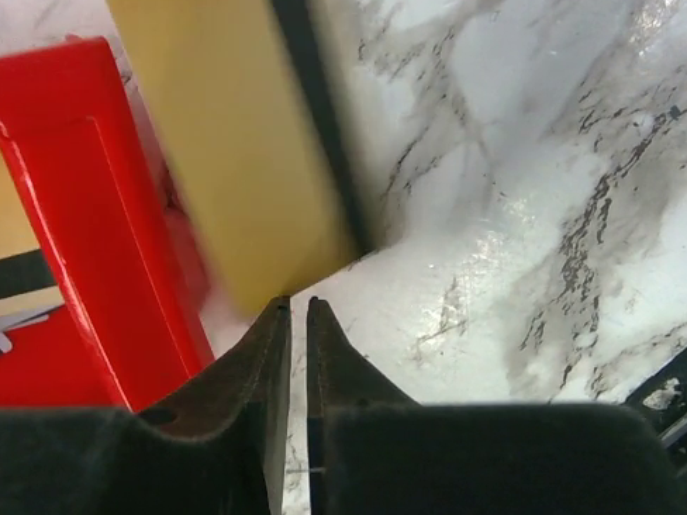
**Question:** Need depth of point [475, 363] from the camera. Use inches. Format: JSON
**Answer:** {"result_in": 7.2}

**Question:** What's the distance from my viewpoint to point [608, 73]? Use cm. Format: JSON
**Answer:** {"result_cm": 13.4}

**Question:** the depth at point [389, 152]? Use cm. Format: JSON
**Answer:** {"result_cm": 15.6}

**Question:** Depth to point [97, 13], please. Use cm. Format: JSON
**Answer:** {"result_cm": 15.5}

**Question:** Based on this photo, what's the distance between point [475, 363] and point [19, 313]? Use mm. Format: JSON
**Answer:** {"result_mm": 148}

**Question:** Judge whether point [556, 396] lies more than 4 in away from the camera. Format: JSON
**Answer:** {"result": true}

